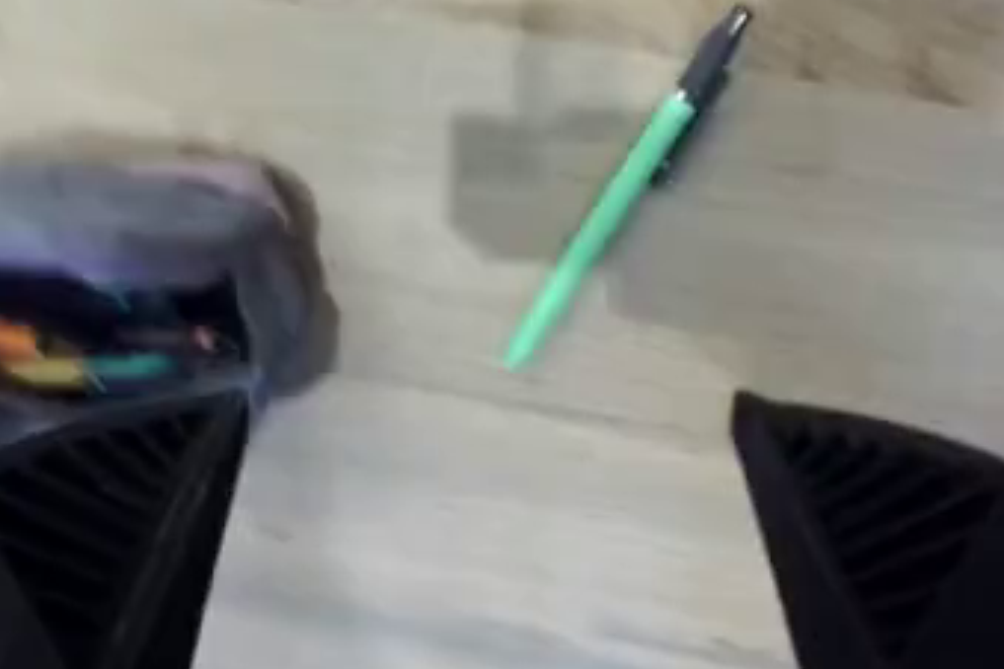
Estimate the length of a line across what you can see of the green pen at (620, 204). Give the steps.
Physical span ~ 14.7 cm
Edge pixels: (512, 367), (748, 13)
Apparent span = sqrt((748 - 512)**2 + (367 - 13)**2) = 425 px
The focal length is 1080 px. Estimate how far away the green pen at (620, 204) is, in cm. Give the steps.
Depth = focal length * physical span / apparent span = 1080 * 14.7 / 425 = 37.4 cm
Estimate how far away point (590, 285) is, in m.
0.385
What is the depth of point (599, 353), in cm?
39.3
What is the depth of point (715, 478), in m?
0.401
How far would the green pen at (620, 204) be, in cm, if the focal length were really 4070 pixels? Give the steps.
Depth = focal length * physical span / apparent span = 4070 * 14.7 / 425 = 140.8 cm
